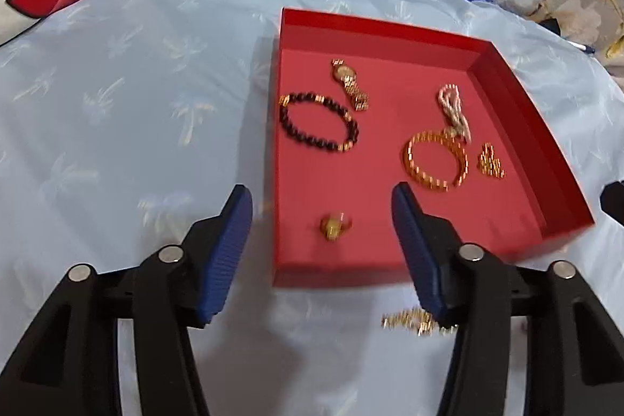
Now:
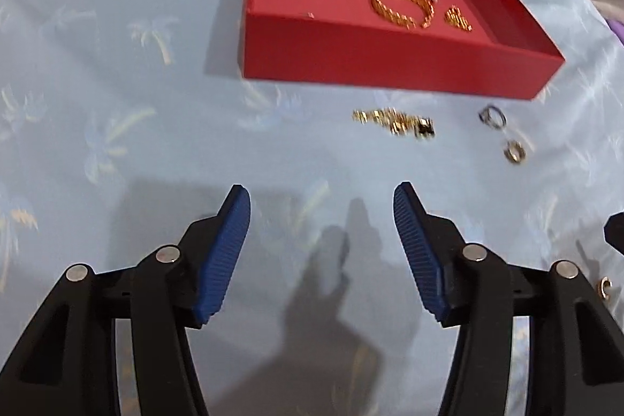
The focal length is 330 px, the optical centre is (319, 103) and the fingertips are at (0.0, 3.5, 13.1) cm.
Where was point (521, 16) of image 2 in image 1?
[557, 163]
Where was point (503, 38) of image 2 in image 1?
[537, 187]
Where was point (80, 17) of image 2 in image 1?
[82, 179]
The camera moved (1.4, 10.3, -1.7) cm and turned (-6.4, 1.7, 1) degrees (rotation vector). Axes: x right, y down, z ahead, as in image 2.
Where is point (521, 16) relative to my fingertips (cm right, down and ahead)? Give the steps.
Same point in image 1: (557, 163)
Lens distortion: too large to triangulate
Estimated depth ≈ 25.6 cm
Right of the camera ≈ 18.6 cm
Down from the camera ≈ -8.0 cm
From the fingertips = (right, down, depth) - fingertips = (18.6, -8.0, 25.6) - (0.0, 3.5, 13.1) = (18.6, -11.5, 12.5) cm
Between the fingers? no
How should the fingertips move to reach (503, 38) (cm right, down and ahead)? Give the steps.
Same point in image 1: (537, 187)
Lens distortion: too large to triangulate
Estimated depth ≈ 28.2 cm
Right of the camera ≈ 18.0 cm
Down from the camera ≈ -6.3 cm
From the fingertips = (right, down, depth) - fingertips = (18.0, -6.3, 28.2) - (0.0, 3.5, 13.1) = (18.0, -9.8, 15.1) cm
Between the fingers? no
